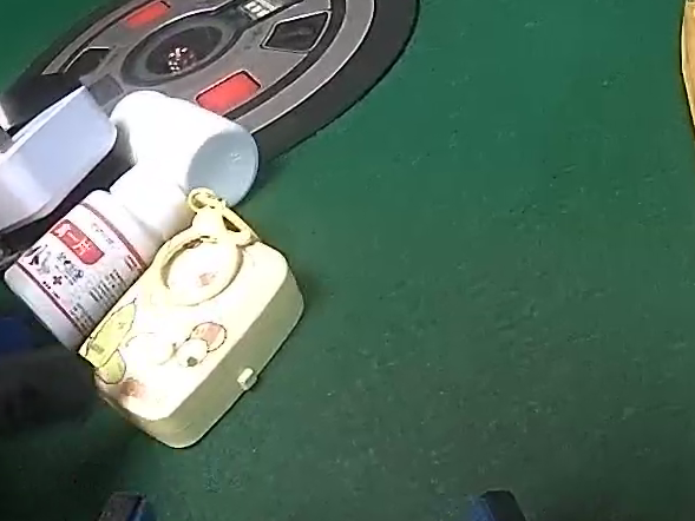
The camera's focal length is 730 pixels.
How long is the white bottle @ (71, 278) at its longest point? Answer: 5.9 cm
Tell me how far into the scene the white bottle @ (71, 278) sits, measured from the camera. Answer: 21.6 cm
